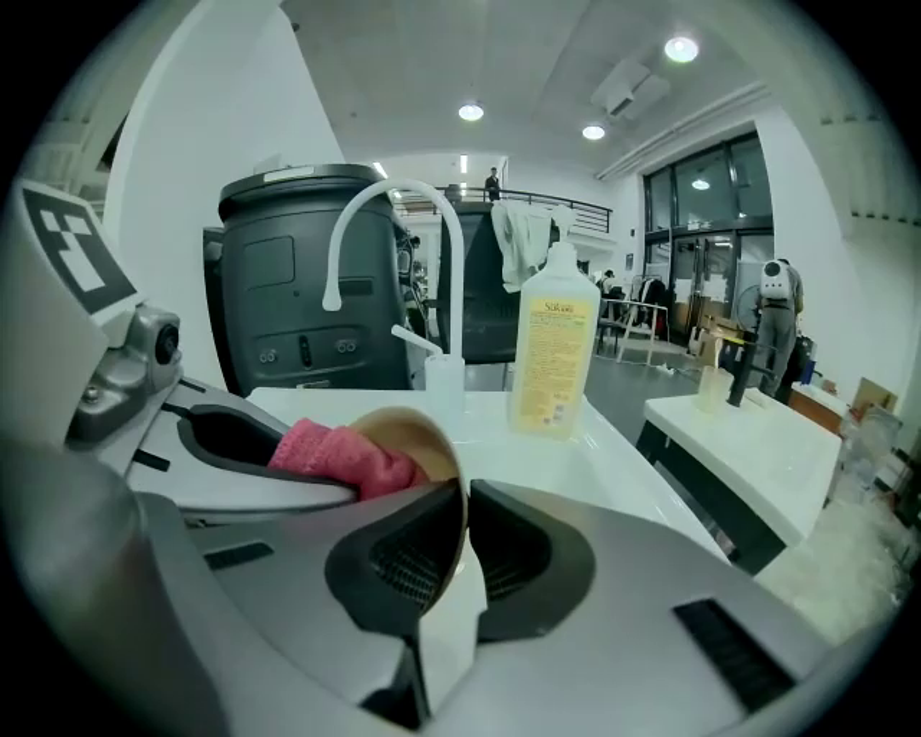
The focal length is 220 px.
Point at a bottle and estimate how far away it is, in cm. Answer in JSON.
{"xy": [557, 315], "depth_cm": 24.2}
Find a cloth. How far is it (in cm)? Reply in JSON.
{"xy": [523, 226], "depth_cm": 59.9}
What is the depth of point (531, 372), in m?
0.276
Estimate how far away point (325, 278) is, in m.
0.488
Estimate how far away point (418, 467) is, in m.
0.132
